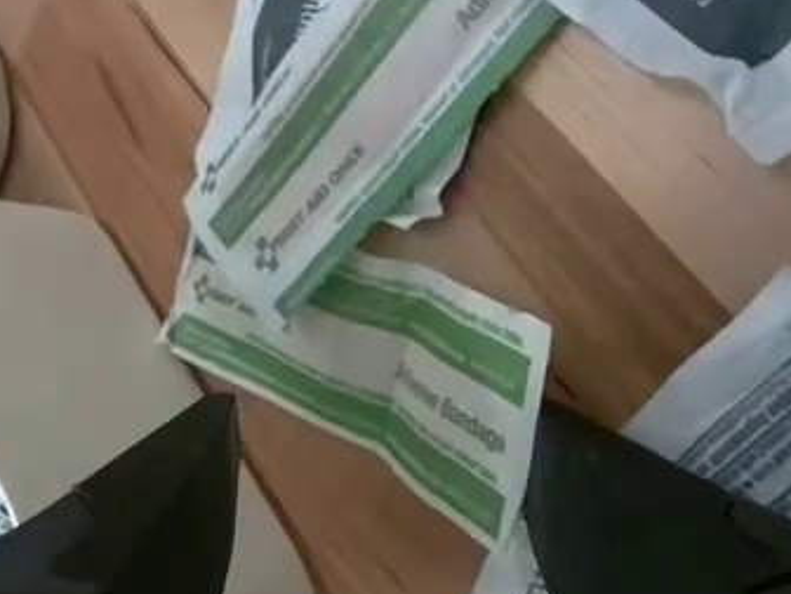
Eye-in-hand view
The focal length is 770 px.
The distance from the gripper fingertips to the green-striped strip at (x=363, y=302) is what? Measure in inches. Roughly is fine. 1
